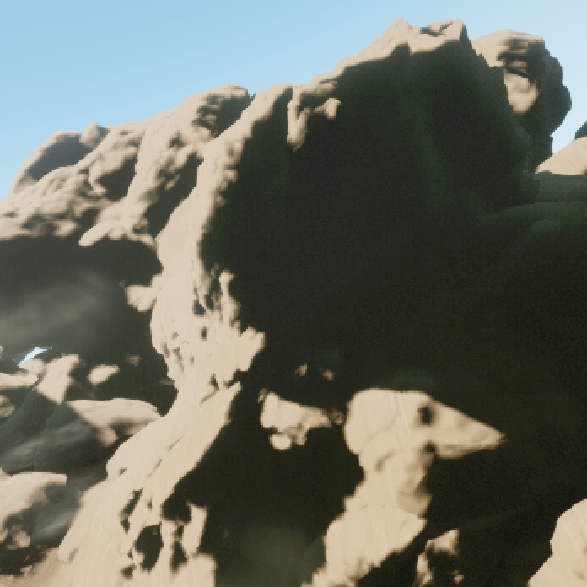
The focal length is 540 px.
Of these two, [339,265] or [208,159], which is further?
[339,265]

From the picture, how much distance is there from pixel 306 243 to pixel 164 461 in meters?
21.7

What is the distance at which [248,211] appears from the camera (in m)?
44.0

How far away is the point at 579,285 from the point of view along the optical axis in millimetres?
44736

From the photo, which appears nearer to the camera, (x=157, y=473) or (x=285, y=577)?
(x=285, y=577)

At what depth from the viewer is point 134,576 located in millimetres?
45497

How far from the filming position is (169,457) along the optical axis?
43312 mm

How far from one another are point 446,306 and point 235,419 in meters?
19.3

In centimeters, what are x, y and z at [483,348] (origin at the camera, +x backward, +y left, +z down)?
(-4332, -1393, 418)

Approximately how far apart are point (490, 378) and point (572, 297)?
389 inches

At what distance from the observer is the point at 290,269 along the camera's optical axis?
45709 mm

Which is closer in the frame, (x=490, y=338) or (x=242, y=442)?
(x=242, y=442)

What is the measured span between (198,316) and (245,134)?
18.2 metres

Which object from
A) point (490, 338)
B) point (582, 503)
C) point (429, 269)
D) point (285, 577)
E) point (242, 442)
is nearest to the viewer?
point (582, 503)

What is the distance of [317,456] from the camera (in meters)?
41.0

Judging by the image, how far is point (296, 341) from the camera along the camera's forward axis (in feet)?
149

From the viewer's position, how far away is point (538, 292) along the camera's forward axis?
45.2 metres

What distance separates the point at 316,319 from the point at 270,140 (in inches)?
603

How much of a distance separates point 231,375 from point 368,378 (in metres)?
10.7

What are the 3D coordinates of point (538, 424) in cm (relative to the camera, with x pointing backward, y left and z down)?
(-3933, -1622, 889)

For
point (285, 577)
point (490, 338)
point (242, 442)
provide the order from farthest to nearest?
point (490, 338) > point (242, 442) > point (285, 577)

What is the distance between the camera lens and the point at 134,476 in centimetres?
4744

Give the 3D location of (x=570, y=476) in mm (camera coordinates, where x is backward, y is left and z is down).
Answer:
(-38011, -17637, 11937)
